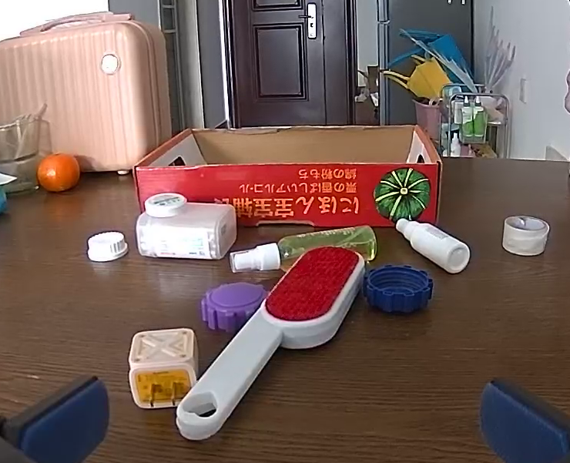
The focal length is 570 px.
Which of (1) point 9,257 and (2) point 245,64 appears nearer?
(1) point 9,257

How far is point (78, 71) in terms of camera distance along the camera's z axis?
808 mm

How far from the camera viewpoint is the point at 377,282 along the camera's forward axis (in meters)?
0.452

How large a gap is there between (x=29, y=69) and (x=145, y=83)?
0.192m

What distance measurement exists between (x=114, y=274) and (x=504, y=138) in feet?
7.007

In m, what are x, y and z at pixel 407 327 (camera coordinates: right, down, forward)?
(0.090, 0.070, 0.411)

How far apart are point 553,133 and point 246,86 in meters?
3.815

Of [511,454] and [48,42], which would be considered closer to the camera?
[511,454]

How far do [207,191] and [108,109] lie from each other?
32.0 cm

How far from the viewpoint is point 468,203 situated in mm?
671

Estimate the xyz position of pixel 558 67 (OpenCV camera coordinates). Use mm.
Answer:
(836, -511, 1575)

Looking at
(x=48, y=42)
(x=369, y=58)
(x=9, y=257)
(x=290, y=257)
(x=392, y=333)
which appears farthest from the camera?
(x=369, y=58)

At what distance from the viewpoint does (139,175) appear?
24.02 inches

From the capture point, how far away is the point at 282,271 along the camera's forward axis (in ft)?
1.670

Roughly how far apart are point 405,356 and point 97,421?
0.288m

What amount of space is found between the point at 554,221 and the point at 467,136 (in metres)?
1.666

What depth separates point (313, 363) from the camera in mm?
373

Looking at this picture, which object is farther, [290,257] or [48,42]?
[48,42]

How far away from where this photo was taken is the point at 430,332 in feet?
1.322

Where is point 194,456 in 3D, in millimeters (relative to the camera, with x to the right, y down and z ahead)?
(-50, 122, 293)

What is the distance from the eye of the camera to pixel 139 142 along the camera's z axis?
0.846 meters

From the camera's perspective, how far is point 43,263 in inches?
21.78

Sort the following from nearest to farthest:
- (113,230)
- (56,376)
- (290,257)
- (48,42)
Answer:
(56,376)
(290,257)
(113,230)
(48,42)
